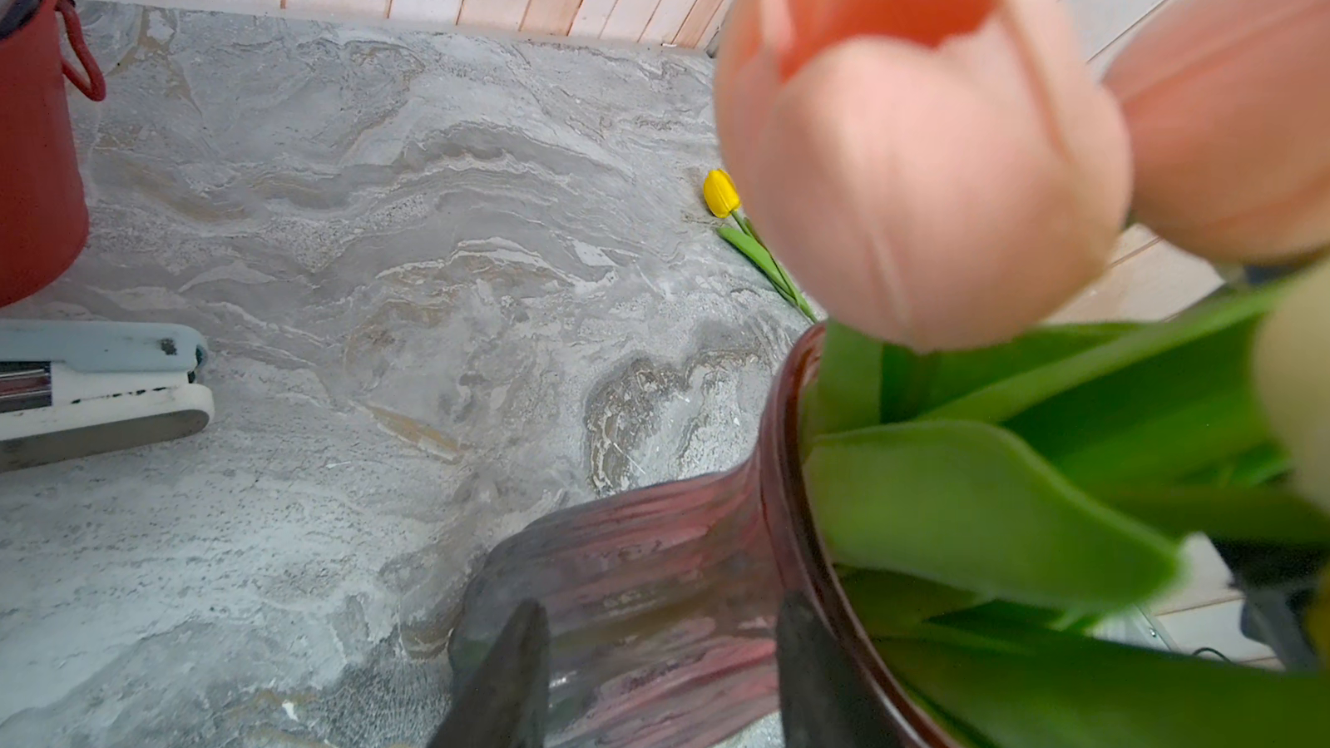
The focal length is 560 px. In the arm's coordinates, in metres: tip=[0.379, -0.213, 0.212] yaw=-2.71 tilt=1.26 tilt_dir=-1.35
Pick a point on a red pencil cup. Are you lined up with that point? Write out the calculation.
Red pencil cup: pixel (16, 229)
Spot straight below the gripper: (396, 740)
Offset right in the image ≈ -0.183 m
Offset up in the image ≈ 0.129 m
Image right, in the arm's axes = (cos(yaw), sin(yaw)) = (cos(-2.71), sin(-2.71)) = (-0.908, -0.418)
Image up, in the arm's axes = (-sin(yaw), cos(yaw)) = (0.418, -0.908)
Move = offset right * image right + offset up * image up = -0.183 * (-0.908, -0.418) + 0.129 * (0.418, -0.908) = (0.220, -0.041) m
Goal = tip + move = (0.379, -0.213) + (0.220, -0.041) = (0.599, -0.254) m
Length of the move = sqrt(0.220^2 + (-0.041)^2) = 0.224 m
Lined up (within 0.02 m)? 0.224 >= 0.02, so no
